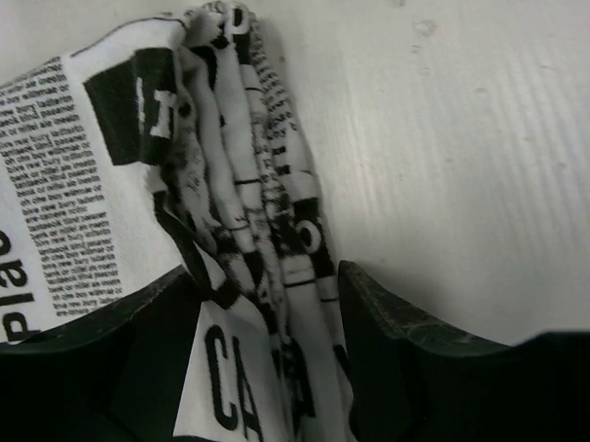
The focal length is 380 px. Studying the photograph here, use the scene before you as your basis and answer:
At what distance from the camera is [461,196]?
13.8 cm

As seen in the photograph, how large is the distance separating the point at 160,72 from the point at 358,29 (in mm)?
77

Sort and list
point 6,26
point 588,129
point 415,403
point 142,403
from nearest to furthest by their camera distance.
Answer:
point 415,403 < point 142,403 < point 588,129 < point 6,26

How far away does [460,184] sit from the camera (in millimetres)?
138

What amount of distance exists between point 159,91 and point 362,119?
7.4cm

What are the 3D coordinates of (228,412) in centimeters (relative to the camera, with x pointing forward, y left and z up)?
(14.1, 2.5, -7.2)

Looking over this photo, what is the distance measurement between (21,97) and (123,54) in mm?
49

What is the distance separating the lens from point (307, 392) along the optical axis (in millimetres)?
146

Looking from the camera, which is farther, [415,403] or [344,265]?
[344,265]

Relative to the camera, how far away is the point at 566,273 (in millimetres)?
128

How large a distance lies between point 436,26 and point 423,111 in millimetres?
30

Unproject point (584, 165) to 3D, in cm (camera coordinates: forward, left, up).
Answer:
(12.5, -9.3, 1.8)

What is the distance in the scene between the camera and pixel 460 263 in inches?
5.48

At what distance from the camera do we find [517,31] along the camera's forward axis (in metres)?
0.129

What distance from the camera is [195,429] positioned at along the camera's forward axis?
147 millimetres

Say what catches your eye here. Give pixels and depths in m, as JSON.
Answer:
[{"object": "trousers", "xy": [66, 136], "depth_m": 0.142}]

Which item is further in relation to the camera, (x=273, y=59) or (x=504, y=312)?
(x=273, y=59)

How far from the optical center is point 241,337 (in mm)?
136
